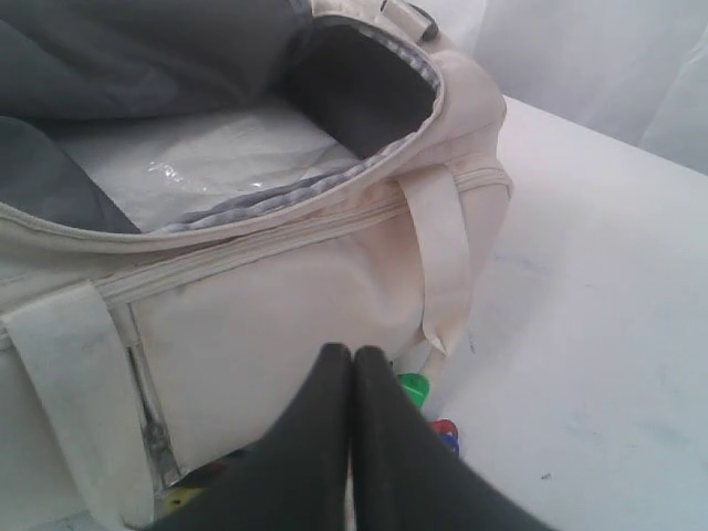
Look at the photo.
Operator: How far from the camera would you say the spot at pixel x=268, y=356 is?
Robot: Its depth is about 32.0 cm.
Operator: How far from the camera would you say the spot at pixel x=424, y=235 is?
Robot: Its depth is about 35.4 cm.
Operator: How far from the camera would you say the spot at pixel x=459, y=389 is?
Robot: Its depth is about 40.7 cm.
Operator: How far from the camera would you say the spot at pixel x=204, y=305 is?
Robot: Its depth is about 29.6 cm.
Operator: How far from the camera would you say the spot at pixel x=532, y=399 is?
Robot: Its depth is about 40.8 cm.
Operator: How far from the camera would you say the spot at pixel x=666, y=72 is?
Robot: Its depth is about 66.6 cm.
